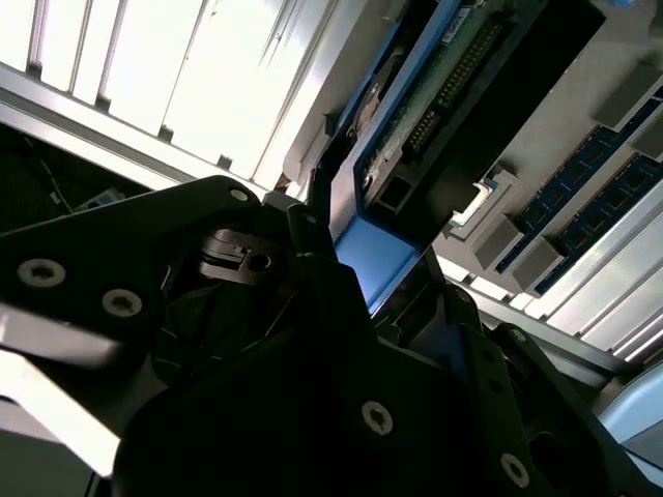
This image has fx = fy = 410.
Quick one: depth of the point at <366, 194>?

It's roughly 12.0 cm from the lens.

is the camera less than 50 cm away from the point at <636, 381>
Return a boolean.

True

What depth would a depth sensor at the camera report for the point at <69, 157>?

About 110.9 cm.

Quick one: depth of the point at <226, 74>?

Maybe 23.9 cm.

depth from camera for the point at <479, 231>

I'd say 27.8 cm.

What's the distance from my viewpoint to the point at <580, 121>?

Somewhere near 24.7 cm.

Is the gap between the camera and the point at <482, 356> smaller than 4 cm? Return a boolean.

False

